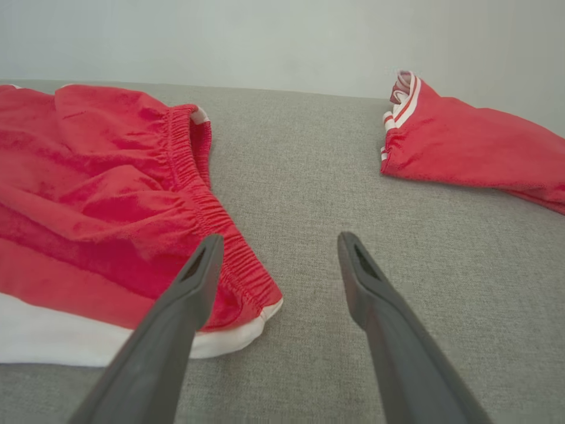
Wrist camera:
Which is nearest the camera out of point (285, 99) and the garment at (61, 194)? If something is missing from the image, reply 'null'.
the garment at (61, 194)

